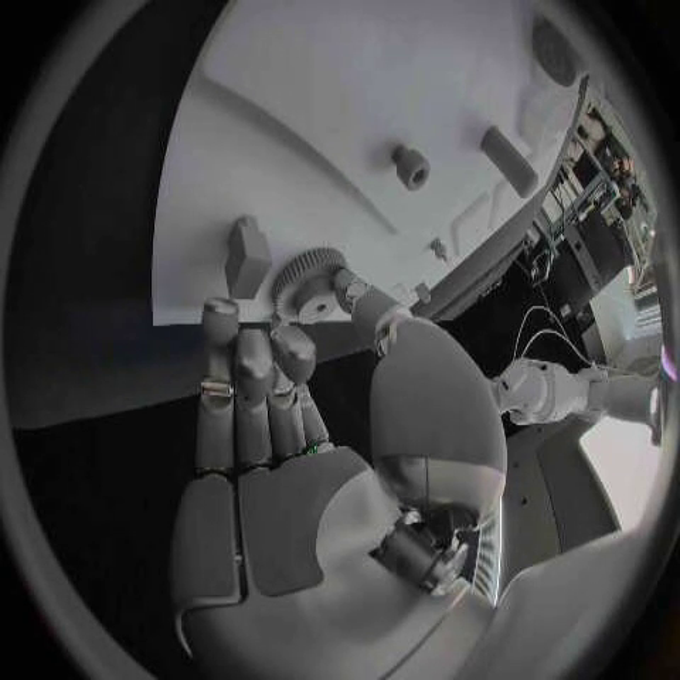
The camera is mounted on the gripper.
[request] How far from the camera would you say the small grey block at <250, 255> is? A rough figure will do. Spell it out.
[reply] sixty-five millimetres
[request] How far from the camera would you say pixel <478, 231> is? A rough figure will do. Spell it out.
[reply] two hundred four millimetres
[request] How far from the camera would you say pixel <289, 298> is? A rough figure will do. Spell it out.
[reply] one hundred twenty-five millimetres
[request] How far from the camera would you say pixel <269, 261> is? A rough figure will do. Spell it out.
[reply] seventy-two millimetres
